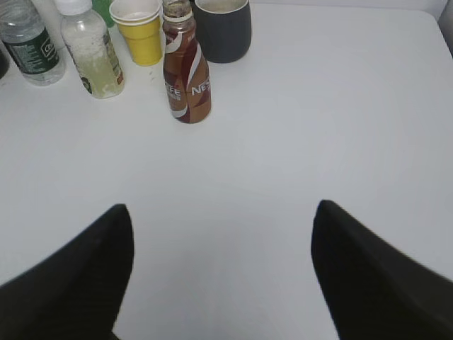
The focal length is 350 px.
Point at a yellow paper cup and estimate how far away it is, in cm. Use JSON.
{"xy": [136, 17], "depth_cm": 50.3}
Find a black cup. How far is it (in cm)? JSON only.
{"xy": [224, 20], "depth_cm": 47.3}
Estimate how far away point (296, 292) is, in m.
0.33
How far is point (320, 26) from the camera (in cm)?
57.6
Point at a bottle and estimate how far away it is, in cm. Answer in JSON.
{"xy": [186, 70], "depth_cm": 39.0}
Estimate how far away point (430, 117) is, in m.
0.45
